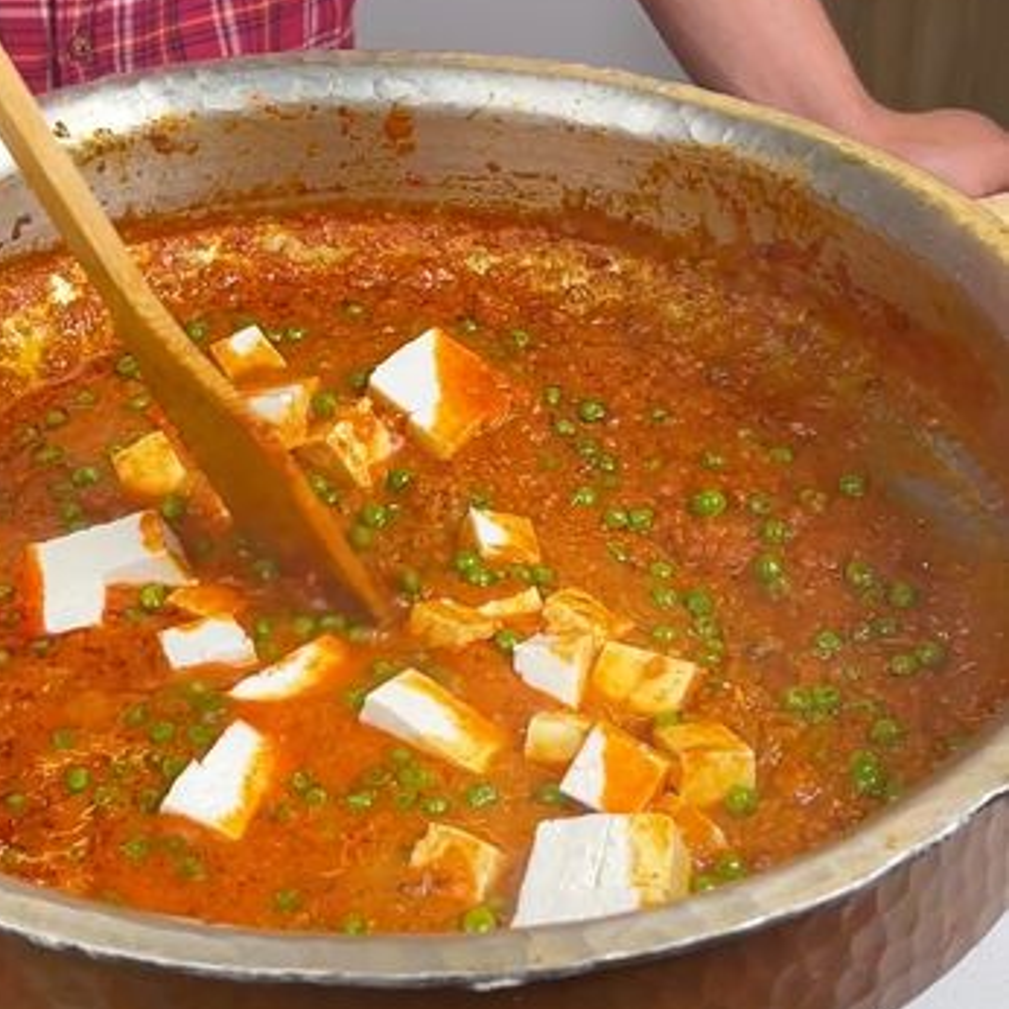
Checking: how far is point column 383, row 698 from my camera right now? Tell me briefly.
Maybe 106.3 cm.
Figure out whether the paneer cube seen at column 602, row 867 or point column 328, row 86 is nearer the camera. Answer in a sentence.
The nearer one is the paneer cube seen at column 602, row 867.
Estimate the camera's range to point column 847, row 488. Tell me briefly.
Approximately 116.5 cm.
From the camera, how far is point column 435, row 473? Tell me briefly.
Roughly 118.5 cm from the viewpoint.
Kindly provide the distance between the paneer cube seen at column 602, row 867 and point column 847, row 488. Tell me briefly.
Roughly 22.4 cm in a straight line.
